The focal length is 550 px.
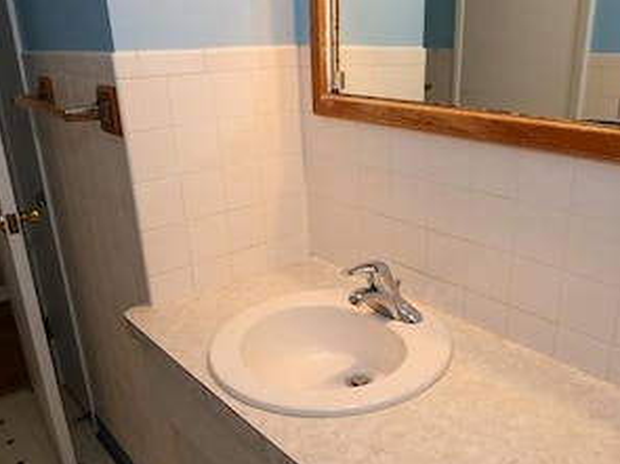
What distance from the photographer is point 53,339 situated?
225 cm

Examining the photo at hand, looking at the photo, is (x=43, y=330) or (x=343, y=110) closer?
(x=343, y=110)

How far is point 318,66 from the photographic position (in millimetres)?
1298

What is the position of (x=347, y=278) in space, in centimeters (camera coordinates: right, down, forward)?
(11, 12, 139)

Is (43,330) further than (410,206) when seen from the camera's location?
Yes

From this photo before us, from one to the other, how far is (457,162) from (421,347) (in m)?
0.37

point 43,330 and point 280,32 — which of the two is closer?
point 280,32

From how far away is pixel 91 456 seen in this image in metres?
2.01

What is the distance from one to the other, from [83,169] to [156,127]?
35 cm

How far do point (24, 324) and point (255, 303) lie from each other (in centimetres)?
84

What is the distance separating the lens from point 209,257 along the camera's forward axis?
4.53ft

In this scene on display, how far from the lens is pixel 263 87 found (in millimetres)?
1350

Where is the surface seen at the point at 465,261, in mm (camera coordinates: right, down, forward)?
(329, 61, 1111)

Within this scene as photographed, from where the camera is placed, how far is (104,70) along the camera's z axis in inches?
47.6

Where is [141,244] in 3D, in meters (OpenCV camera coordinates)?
(-0.36, 0.03, 1.28)

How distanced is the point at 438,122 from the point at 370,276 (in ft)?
1.16

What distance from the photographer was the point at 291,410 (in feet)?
3.01

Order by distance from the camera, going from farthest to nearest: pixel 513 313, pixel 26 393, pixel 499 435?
pixel 26 393 > pixel 513 313 > pixel 499 435

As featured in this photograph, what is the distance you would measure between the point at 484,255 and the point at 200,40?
76 centimetres

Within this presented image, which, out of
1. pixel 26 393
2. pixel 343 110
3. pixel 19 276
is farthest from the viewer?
pixel 26 393

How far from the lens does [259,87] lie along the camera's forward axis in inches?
52.9

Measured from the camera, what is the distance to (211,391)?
101 cm

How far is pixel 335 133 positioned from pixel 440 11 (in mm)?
369
